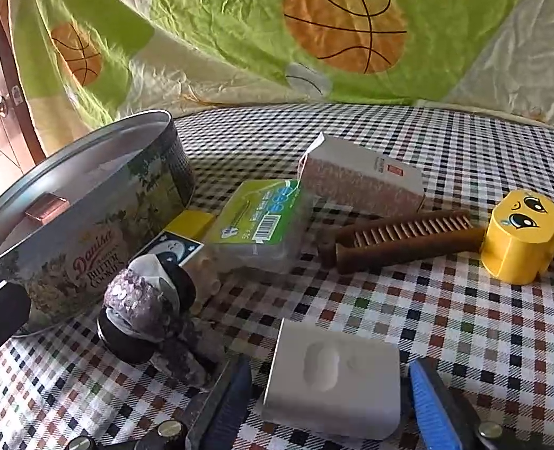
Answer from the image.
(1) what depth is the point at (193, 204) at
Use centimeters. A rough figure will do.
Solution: 27cm
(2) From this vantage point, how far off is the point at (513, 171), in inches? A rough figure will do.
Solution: 9in
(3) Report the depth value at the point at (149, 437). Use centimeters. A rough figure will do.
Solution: 7cm
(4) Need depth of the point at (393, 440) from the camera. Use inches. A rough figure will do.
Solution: 4in
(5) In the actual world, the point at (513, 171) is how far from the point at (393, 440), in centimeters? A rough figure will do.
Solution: 26cm
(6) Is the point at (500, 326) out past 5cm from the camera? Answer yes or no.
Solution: yes
